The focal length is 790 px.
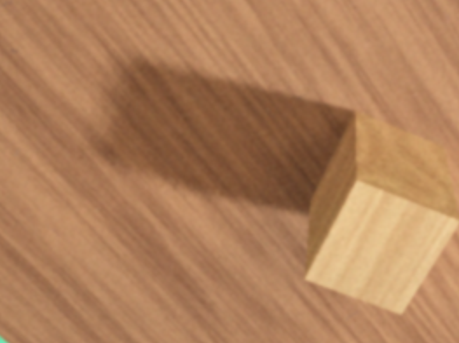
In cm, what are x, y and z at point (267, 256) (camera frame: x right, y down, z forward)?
(0.9, 1.9, 17.5)

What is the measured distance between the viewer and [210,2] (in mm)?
149

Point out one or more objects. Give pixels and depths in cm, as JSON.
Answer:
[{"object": "block", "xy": [381, 215], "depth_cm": 13.3}]

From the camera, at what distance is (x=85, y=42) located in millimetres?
156

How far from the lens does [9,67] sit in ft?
0.527

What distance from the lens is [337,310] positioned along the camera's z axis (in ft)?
0.589

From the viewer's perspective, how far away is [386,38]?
14.8cm

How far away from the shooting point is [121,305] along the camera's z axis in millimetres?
186

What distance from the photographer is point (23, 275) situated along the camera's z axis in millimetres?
186

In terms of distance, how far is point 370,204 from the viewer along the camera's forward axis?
132 mm
